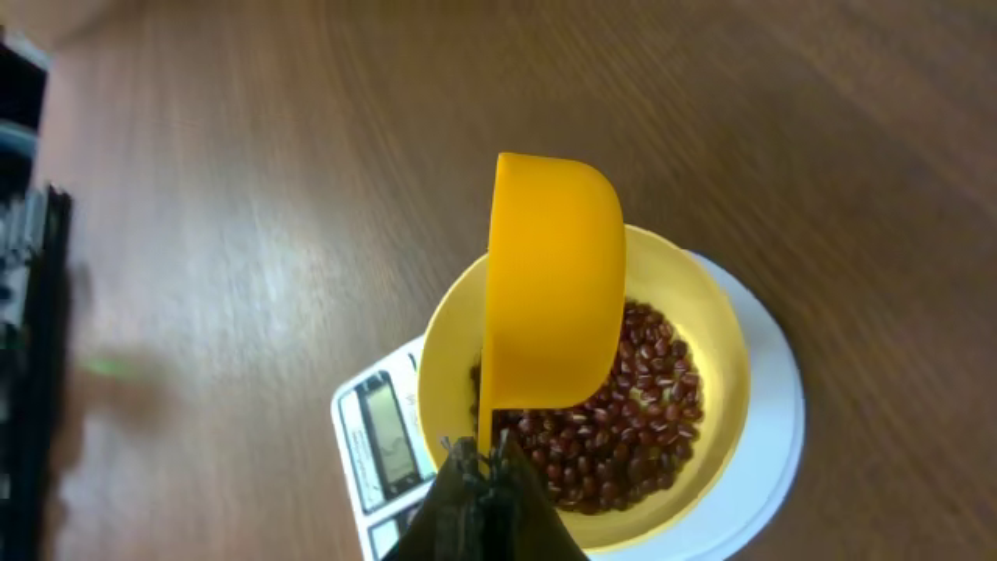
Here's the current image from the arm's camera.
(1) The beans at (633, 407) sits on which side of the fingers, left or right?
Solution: Right.
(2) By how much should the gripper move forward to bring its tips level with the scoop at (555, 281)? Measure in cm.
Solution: About 2.0 centimetres.
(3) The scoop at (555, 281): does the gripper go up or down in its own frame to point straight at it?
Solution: Up.
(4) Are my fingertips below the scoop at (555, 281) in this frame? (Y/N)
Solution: Y.
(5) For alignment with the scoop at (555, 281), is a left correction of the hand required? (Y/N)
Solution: N.
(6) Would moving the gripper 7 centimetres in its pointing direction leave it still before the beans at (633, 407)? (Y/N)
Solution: Y.
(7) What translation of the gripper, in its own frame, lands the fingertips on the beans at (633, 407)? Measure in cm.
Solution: Right: 5.5 centimetres, down: 6.0 centimetres and forward: 9.2 centimetres.
